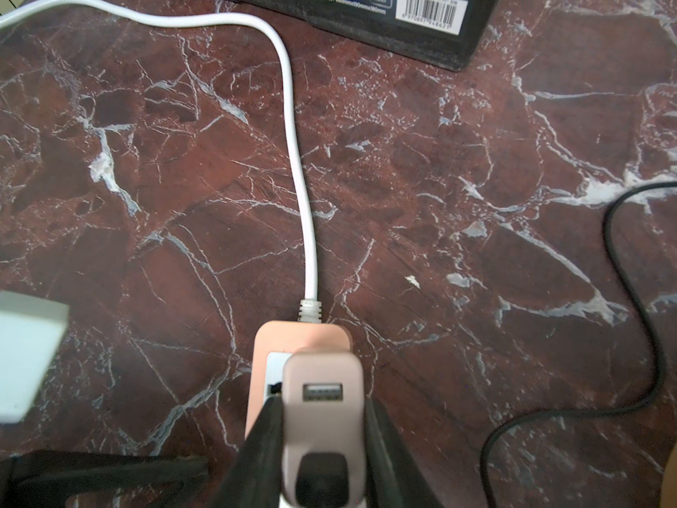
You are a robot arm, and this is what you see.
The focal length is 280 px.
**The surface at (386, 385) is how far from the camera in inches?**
6.4 in.

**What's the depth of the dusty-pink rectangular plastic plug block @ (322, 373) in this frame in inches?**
3.4 in.

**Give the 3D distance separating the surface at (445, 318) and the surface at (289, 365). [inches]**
4.4 in.

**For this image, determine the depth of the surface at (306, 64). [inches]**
8.8 in.

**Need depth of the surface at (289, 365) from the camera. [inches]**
3.5 in.

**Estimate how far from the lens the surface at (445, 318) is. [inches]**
6.7 in.

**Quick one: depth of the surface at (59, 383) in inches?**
7.0 in.

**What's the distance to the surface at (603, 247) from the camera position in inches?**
6.8 in.

